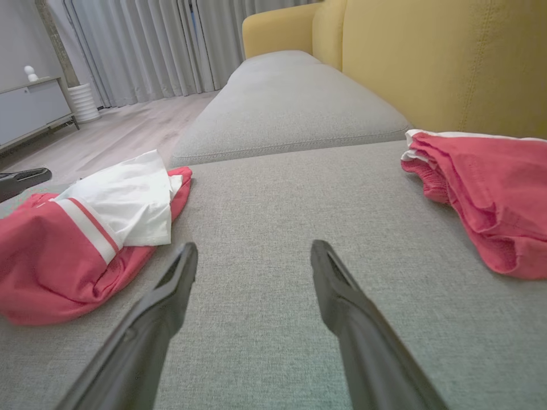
Say how far the point at (448, 146) is from the point at (330, 88). Answer in millimeters.
Answer: 688
If I'm looking through this camera, how far away is the point at (156, 86), in millimeters?
Answer: 3508
From where this photo was taken, how far away is the point at (194, 133), in millimeters?
Answer: 695
Who's farther from the camera here, the point at (330, 88) or the point at (500, 258)?
Answer: point at (330, 88)
I'd like the distance from the camera to the point at (346, 105). Answer in millimeters.
Answer: 702
Quick one: depth of the point at (448, 146), in millimeters?
Answer: 252
distance the point at (156, 86) and the point at (129, 253)
Answer in millimeters.
Answer: 3869
